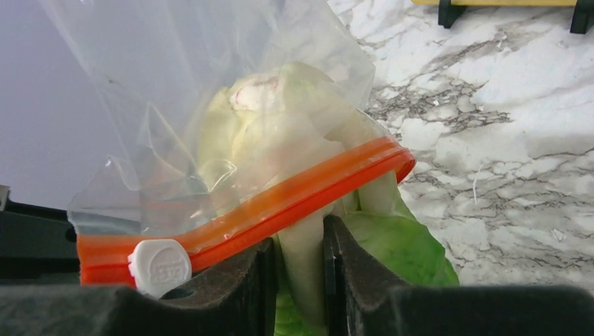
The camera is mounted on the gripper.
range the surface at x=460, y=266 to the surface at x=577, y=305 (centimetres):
31.6
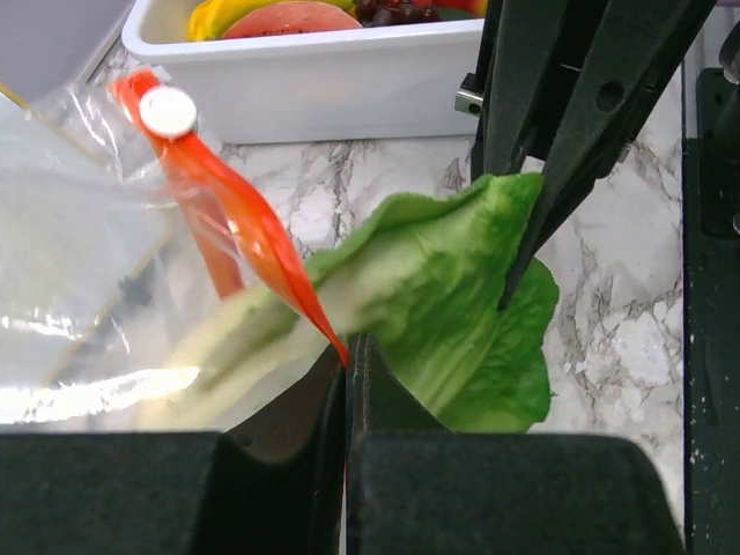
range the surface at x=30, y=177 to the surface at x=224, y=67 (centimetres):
19.2
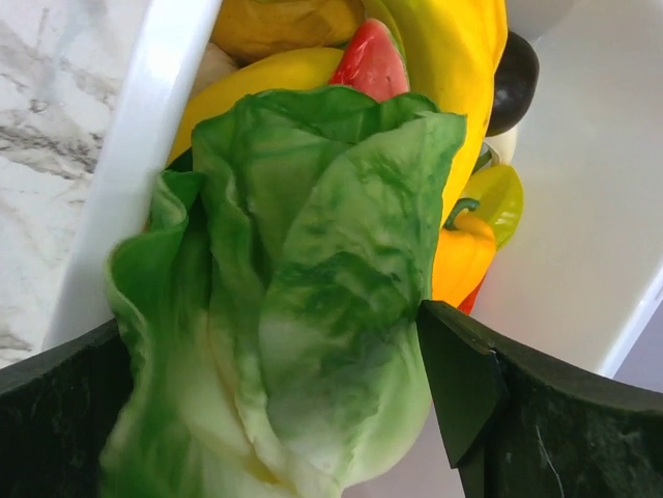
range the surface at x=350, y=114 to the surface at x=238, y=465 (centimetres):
11.1
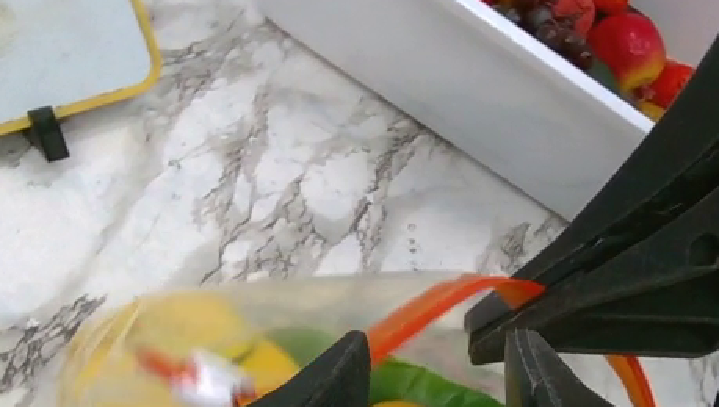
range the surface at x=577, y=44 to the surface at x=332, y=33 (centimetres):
18.7
